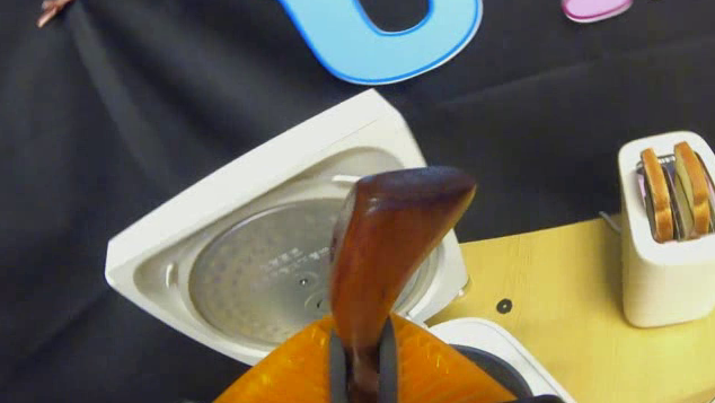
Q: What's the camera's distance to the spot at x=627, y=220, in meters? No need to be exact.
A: Around 0.32 m.
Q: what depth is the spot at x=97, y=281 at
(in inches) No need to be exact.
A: Somewhere near 29 in.
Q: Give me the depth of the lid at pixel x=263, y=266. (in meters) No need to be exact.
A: It's 0.23 m away.
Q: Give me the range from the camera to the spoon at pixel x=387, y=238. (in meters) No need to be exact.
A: The depth is 0.09 m.
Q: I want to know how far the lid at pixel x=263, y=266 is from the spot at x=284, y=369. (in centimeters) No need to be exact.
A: roughly 14 cm
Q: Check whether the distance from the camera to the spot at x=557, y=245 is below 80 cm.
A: Yep.
